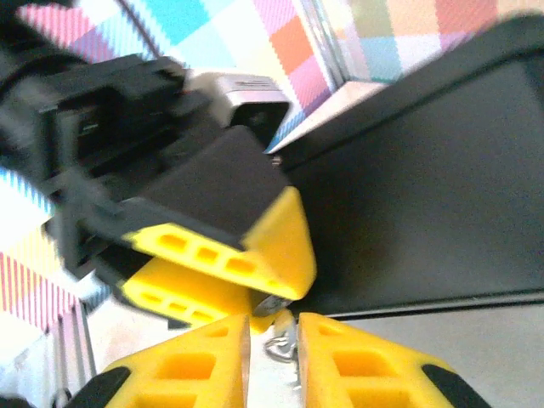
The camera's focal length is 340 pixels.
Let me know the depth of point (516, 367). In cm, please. 26.8 cm.
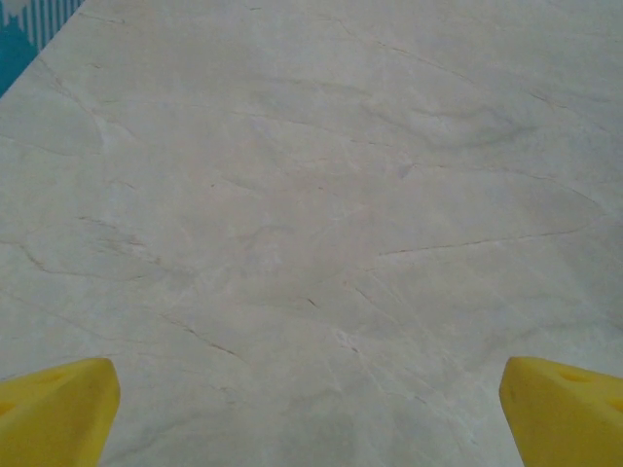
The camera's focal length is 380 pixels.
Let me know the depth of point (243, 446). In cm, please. 14.6 cm.
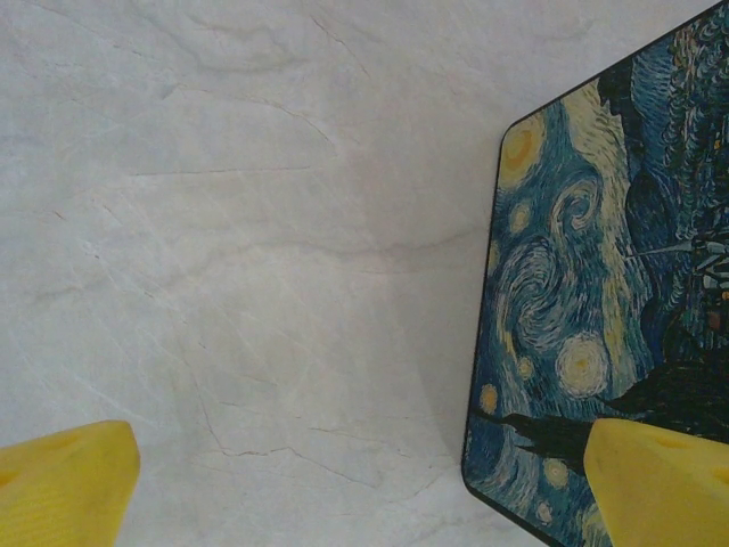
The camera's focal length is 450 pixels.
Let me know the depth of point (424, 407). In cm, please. 28.3 cm.
